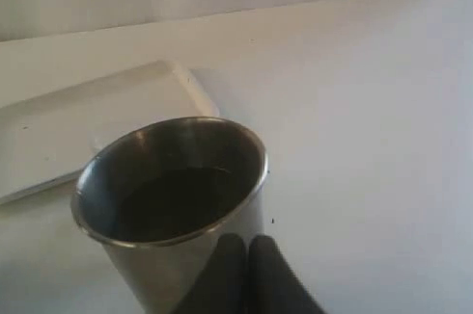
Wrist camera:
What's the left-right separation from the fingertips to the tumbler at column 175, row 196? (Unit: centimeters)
Measured sideways from the fingers, the position of the tumbler at column 175, row 196 is 3.6 centimeters to the left.
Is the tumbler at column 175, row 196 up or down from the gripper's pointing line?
In the gripper frame, the vertical direction toward the tumbler at column 175, row 196 is down.
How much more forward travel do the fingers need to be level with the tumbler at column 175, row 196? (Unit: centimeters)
Projected onto the approach axis, the distance from the fingertips to the tumbler at column 175, row 196 comes to 13.7 centimeters.
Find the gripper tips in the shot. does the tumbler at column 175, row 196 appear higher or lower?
The tumbler at column 175, row 196 is higher in the shot.
